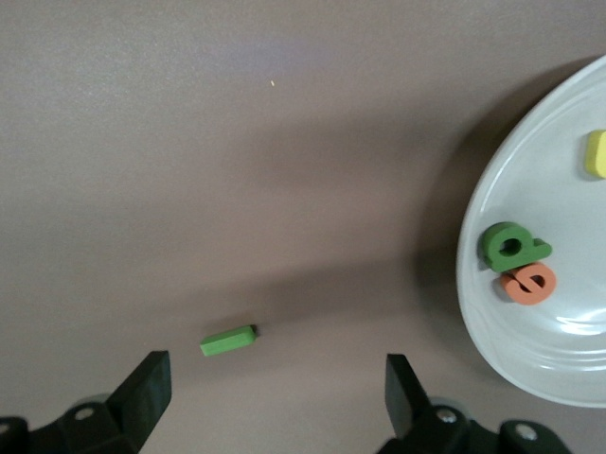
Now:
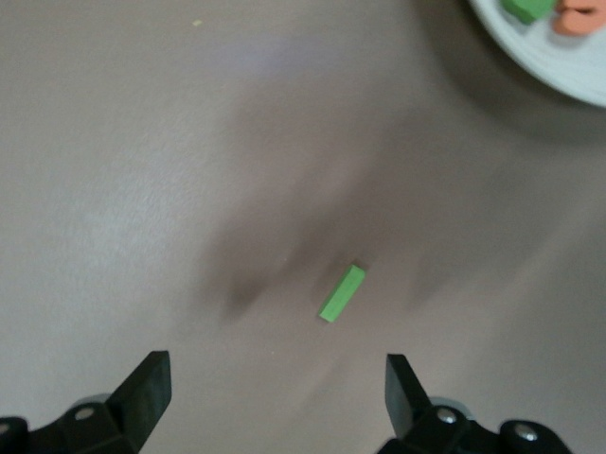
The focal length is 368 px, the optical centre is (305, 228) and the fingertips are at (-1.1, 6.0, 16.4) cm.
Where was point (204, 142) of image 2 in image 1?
[205, 165]
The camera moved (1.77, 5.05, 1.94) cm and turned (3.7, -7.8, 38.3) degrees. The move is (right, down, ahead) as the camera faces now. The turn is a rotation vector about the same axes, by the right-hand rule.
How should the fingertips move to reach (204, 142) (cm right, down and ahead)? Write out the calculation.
Same point in image 1: (205, 165)
Lens distortion: small
Without the rotation = (205, 165) rotated by (-3.7, 7.8, -38.3) degrees = (245, 246)
Disparity in y = 246 - 142 = 104 px
Pixels from centre = 246 - 228 = 18 px
Depth = (focal length * move down - pixels from centre * move ahead) / disparity = (368 * 5.05 - 18 * 1.94) / 104 = (1858.4 - 34.92) / 104 = 1823.48 / 104 = 17.5 cm
Right of the camera = (x - centre x) * depth / focal length = (204 - 305) * 17.5 / 368 = -4.8 cm
Down from the camera = (y - centre y) * depth / focal length = (142 - 228) * 17.5 / 368 = -4.1 cm
Offset = (right, down, depth) - fingertips = (-4.8, -4.1, 17.5) - (-1.1, 6.0, 16.4) = (-3.7, -10.1, 1.1) cm
Would the fingertips close on that exact spot? no
